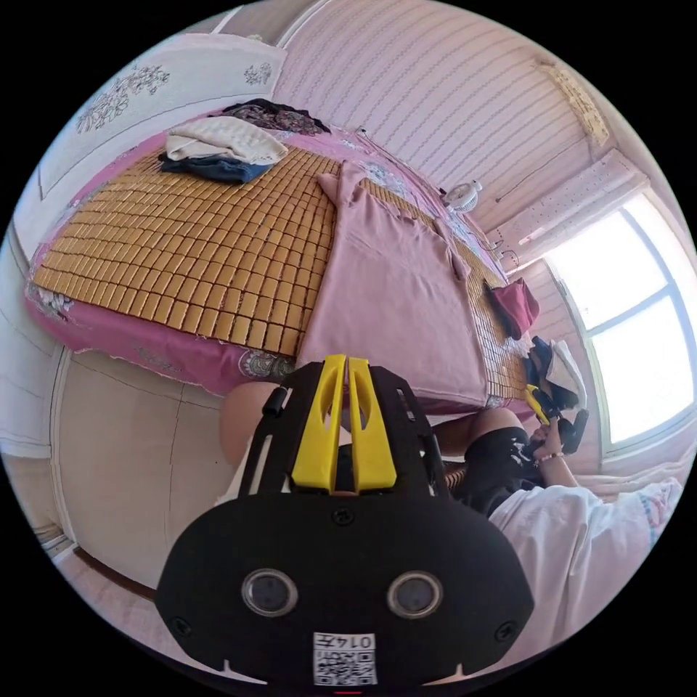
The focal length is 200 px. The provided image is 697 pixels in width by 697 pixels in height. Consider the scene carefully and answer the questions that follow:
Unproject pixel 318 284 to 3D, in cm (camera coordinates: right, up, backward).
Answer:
(-6.7, 14.4, -39.1)

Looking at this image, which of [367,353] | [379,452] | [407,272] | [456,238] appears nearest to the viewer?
[379,452]

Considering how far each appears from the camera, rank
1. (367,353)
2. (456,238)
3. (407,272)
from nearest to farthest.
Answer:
(367,353)
(407,272)
(456,238)

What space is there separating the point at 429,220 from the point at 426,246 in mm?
384

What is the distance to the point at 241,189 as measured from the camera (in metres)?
0.388

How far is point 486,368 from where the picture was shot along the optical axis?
648 mm

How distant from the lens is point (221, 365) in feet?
1.039

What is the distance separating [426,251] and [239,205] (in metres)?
0.643

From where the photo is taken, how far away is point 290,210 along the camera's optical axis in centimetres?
43.0

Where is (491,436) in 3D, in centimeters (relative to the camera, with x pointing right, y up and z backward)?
(42.0, -24.2, -50.4)

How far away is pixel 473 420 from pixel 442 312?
1.312 ft

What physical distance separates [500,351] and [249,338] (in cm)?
96.2

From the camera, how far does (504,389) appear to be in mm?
691

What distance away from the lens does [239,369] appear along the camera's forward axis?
32.6 centimetres

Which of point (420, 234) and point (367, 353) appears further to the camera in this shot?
point (420, 234)

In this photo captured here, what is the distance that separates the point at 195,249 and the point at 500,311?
1.215m

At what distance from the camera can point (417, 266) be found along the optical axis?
601 millimetres

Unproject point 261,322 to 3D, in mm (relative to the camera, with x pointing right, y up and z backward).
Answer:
(-148, 54, -311)

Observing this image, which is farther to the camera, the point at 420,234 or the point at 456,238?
the point at 456,238

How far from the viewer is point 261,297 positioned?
0.324 meters

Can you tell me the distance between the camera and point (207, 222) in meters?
0.312

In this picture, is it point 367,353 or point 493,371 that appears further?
point 493,371

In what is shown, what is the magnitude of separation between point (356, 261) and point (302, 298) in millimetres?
187
